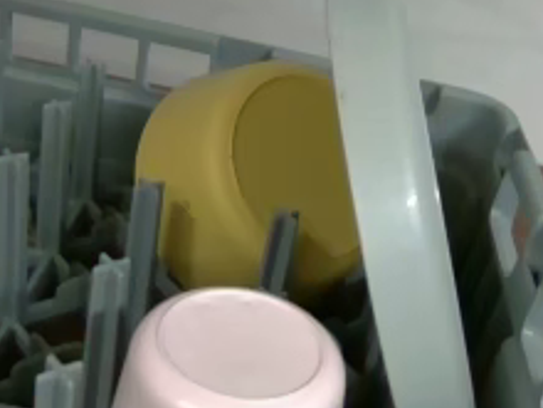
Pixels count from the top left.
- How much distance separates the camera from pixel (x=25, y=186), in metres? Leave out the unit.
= 0.316
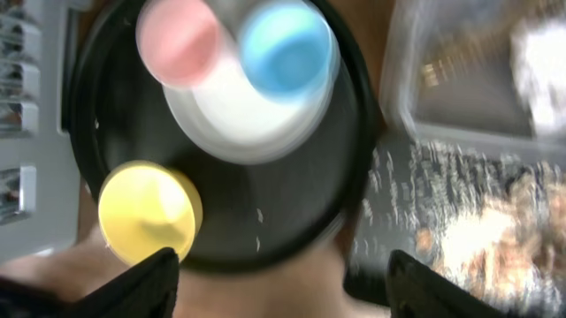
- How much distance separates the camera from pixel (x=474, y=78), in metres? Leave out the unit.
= 0.286
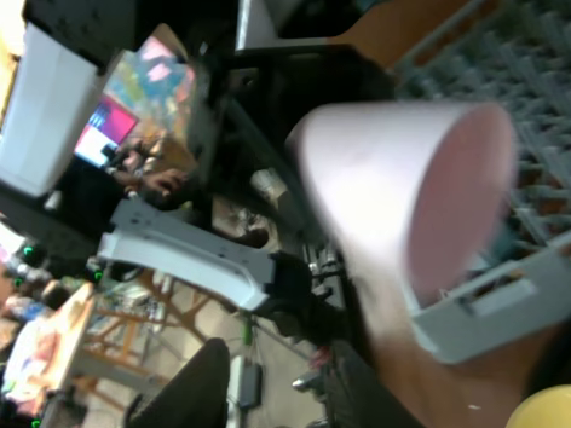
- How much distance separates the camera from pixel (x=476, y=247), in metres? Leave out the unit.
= 0.157
